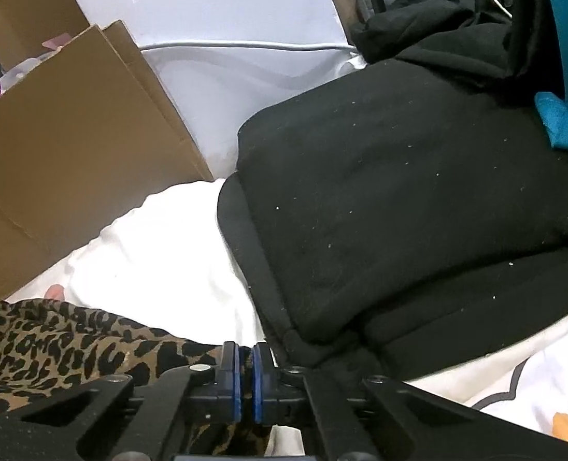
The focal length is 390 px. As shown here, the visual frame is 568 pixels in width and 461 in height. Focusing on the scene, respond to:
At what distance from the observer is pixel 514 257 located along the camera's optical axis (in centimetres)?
17.7

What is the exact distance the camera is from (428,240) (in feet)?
0.643

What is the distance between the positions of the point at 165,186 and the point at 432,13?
355mm

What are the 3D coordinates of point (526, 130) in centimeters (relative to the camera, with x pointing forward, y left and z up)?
(23.3, -17.5, 7.4)

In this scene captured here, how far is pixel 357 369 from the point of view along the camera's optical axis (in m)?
0.181

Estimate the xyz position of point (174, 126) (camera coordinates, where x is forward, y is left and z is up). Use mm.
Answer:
(375, 109, 107)

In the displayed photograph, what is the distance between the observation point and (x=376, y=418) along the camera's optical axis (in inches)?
2.97

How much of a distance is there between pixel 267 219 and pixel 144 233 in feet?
0.456

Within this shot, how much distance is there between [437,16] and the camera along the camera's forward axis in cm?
35.5

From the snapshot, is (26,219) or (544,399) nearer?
(544,399)

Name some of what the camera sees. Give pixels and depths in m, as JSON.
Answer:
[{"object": "white bedding", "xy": [159, 239], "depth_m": 0.332}, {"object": "folded black garment", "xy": [407, 218], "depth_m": 0.214}]

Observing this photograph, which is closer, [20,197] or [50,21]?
[20,197]

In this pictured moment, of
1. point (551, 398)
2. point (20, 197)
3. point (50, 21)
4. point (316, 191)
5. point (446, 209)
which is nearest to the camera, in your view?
point (551, 398)

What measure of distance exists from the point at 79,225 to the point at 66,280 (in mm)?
72

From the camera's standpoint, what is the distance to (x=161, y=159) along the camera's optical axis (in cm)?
38.9

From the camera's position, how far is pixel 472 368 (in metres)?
0.156

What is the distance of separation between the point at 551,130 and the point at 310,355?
22.2 centimetres

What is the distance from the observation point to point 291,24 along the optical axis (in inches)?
14.42
